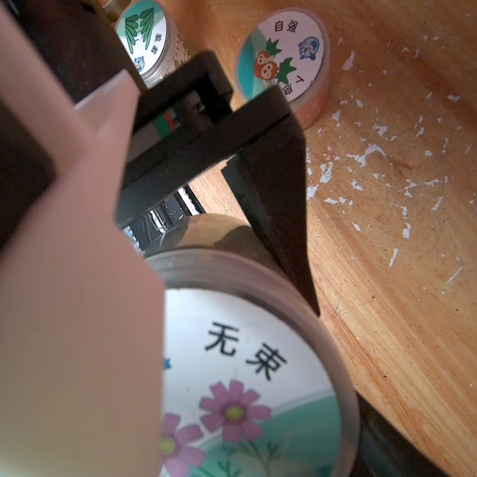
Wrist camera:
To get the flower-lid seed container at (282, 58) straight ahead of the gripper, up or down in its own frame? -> up
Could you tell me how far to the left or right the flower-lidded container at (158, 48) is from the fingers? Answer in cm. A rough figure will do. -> left: 5cm
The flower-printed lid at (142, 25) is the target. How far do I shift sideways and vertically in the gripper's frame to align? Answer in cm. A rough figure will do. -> left: 7cm / up: 15cm
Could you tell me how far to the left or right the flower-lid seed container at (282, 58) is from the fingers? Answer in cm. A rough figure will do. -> right: 7cm
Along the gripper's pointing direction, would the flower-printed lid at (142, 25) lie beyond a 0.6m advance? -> nope
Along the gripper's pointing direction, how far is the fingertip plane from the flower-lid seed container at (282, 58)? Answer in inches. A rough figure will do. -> 8in
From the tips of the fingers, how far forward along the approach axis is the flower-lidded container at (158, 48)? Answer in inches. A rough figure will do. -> 11in
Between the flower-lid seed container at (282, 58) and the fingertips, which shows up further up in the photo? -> the flower-lid seed container at (282, 58)
